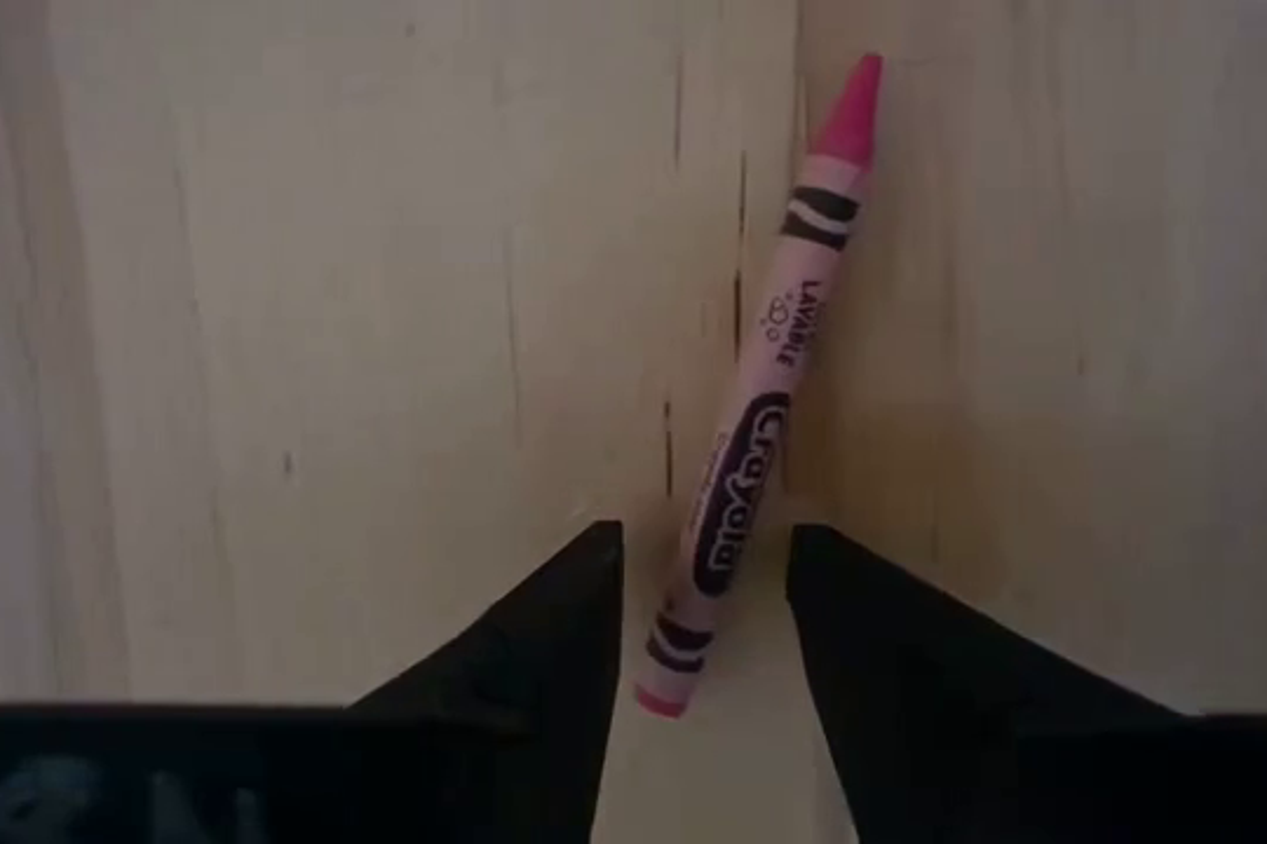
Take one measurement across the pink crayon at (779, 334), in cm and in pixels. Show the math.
Real size: about 8.6 cm
Edge pixels: (651, 712), (874, 57)
Size in pixels = sqrt((874 - 651)^2 + (712 - 57)^2) = 692 px
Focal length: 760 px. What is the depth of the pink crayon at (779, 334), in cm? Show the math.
Distance from the camera = focal length * real size / size in pixels = 760 * 8.6 / 692 = 9.4 cm
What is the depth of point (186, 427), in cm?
10.8
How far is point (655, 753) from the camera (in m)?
0.107
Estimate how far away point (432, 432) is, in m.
0.104
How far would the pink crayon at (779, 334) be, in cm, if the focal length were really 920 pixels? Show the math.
Distance from the camera = focal length * real size / size in pixels = 920 * 8.6 / 692 = 11.4 cm
